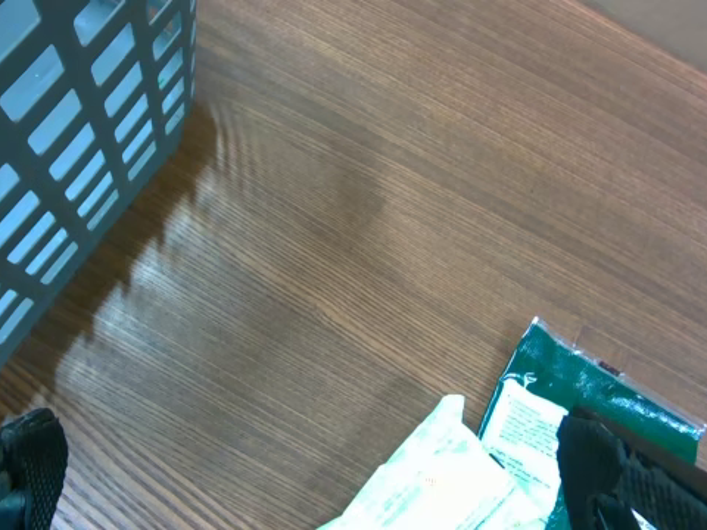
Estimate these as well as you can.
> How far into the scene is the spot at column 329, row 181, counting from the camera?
13.6 inches
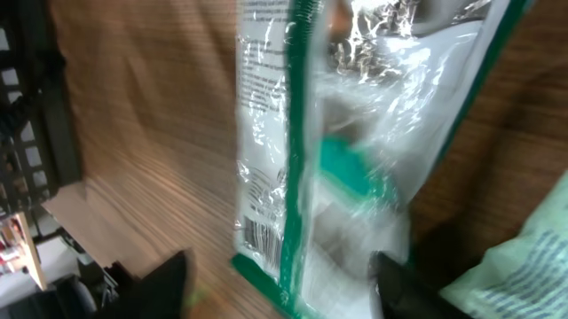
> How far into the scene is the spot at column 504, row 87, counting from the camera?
4.5 inches
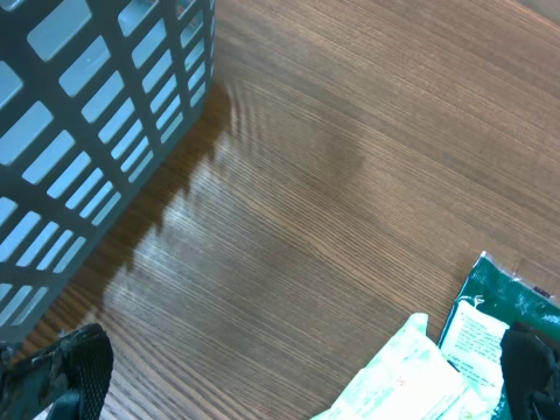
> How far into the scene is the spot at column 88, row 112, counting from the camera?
7.3 inches
